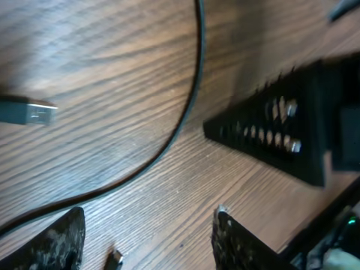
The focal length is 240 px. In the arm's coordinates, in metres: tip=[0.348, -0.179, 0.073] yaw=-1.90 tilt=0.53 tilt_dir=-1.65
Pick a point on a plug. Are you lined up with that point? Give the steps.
Plug: pixel (24, 112)
Going straight down, the gripper lands at: (90, 149)
Offset right in the image ~ -0.035 m
Offset up in the image ~ 0.031 m
Image right, in the arm's axes = (cos(yaw), sin(yaw)) = (cos(-1.90), sin(-1.90)) = (-0.323, -0.946)
Image up, in the arm's axes = (-sin(yaw), cos(yaw)) = (0.946, -0.323)
Move = offset right * image right + offset up * image up = -0.035 * (-0.323, -0.946) + 0.031 * (0.946, -0.323) = (0.041, 0.023) m
New position = tip + move = (0.348, -0.179) + (0.041, 0.023) = (0.389, -0.156) m
Distance to move = sqrt(0.041**2 + 0.023**2) = 0.047 m
Lined up (within 0.02 m)? 0.047 >= 0.02, so no
